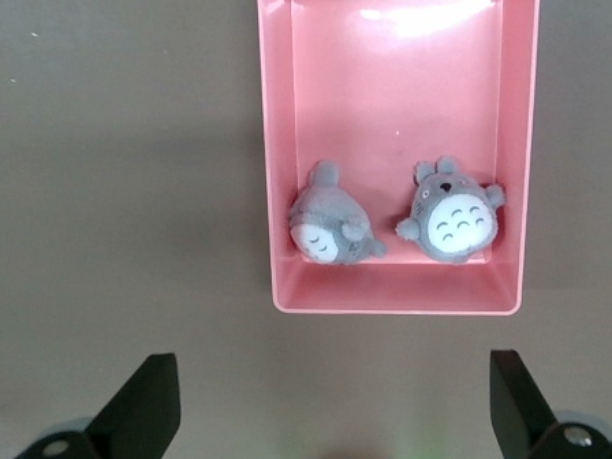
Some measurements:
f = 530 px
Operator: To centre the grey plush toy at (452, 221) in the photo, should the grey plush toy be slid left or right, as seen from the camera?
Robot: left
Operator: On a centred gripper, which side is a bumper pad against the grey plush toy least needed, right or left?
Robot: left
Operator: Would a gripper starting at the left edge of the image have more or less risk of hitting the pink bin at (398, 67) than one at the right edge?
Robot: less
